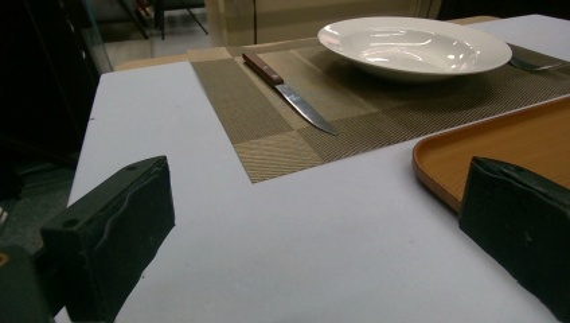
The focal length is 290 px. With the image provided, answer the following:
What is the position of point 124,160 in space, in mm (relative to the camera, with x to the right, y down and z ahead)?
(-124, -1, 224)

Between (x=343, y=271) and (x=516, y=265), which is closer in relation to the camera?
(x=516, y=265)

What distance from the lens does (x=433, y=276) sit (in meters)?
0.15

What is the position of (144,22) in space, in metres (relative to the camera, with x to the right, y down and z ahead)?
(-1.455, -1.443, 3.001)

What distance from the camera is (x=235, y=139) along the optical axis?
0.802 feet

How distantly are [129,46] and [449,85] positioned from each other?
3.00 meters

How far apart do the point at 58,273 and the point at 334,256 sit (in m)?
0.13

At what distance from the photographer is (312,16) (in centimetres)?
156.9

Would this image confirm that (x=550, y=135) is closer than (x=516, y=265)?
No

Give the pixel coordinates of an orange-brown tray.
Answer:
[496,152]

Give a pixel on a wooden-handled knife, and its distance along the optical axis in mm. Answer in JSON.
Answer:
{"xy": [289, 93], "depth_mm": 310}

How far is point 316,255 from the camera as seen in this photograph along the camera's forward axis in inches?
6.22

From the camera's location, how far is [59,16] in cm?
100.6

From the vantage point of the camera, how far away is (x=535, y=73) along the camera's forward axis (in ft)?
1.17

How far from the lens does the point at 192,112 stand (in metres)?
0.28

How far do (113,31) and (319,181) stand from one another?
3.60 m

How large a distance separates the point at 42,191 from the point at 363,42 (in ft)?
4.23

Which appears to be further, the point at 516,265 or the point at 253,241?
the point at 253,241

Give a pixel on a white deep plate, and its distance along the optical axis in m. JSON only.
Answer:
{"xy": [413, 45], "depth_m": 0.399}

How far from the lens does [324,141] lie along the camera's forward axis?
24.1 centimetres
